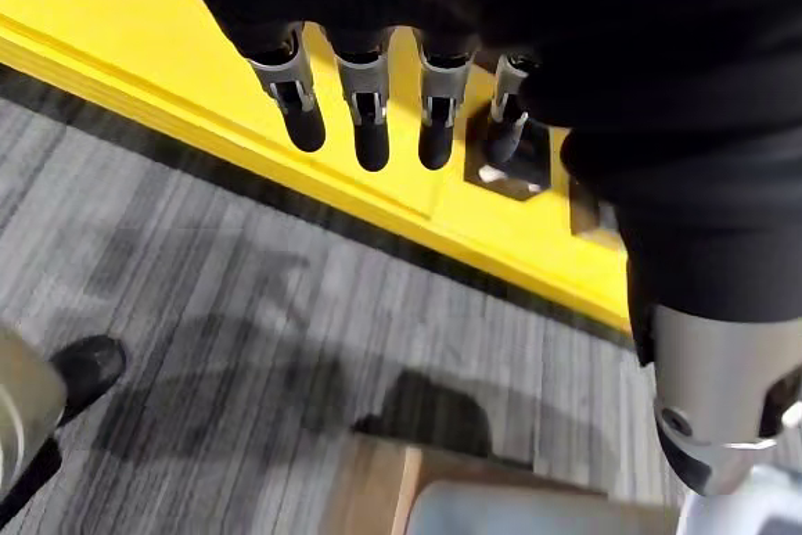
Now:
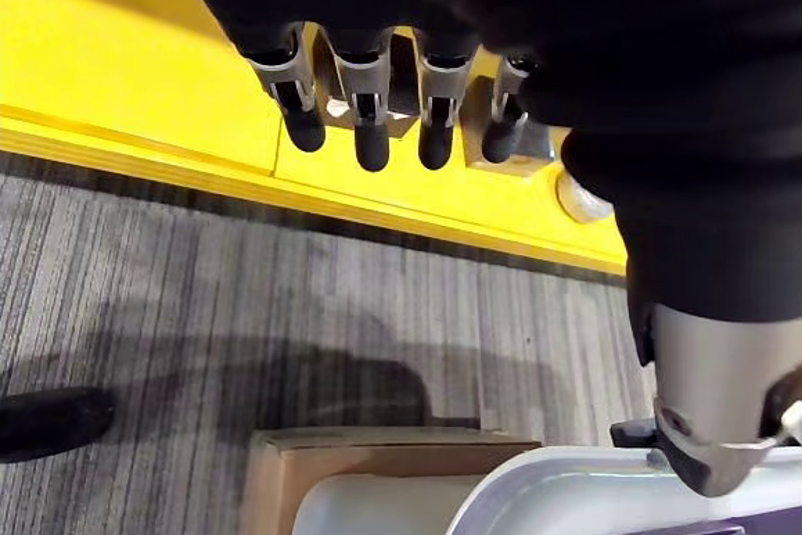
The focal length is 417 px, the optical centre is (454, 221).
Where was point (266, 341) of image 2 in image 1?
[366, 354]
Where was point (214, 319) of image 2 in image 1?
[329, 327]
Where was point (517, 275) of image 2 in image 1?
[579, 336]
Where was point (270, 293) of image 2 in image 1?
[376, 312]
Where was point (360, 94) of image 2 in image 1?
on the gripper
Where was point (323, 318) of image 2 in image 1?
[413, 343]
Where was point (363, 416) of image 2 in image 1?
[435, 438]
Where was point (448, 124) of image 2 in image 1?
on the gripper
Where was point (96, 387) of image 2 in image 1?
[235, 367]
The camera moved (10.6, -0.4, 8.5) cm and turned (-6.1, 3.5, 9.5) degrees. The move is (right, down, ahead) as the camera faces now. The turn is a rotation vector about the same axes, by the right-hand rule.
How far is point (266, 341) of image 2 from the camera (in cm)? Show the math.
Same point in image 1: (366, 354)
Lens distortion: small
Without the rotation = (366, 354) rotated by (6.1, -3.5, -9.5) degrees = (361, 323)
Shift in x = 361 − 266 = 95 px
Pixels from centre = 361 − 454 = -93 px
Depth = (focal length × move right − pixels from centre × move ahead) ÷ shift = (417 × 10.6 − (-93) × 8.5) ÷ 95 = (4420.2 − (-790.5)) ÷ 95 = 5210.7 ÷ 95 = 54.8 cm
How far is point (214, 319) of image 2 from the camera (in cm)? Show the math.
Same point in image 1: (329, 327)
Lens distortion: small
Without the rotation = (329, 327) rotated by (6.1, -3.5, -9.5) degrees = (320, 304)
Shift in x = 320 − 214 = 106 px
Pixels from centre = 320 − 454 = -134 px
Depth = (focal length × move right − pixels from centre × move ahead) ÷ shift = (417 × 10.6 − (-134) × 8.5) ÷ 106 = (4420.2 − (-1139)) ÷ 106 = 5559.2 ÷ 106 = 52.4 cm
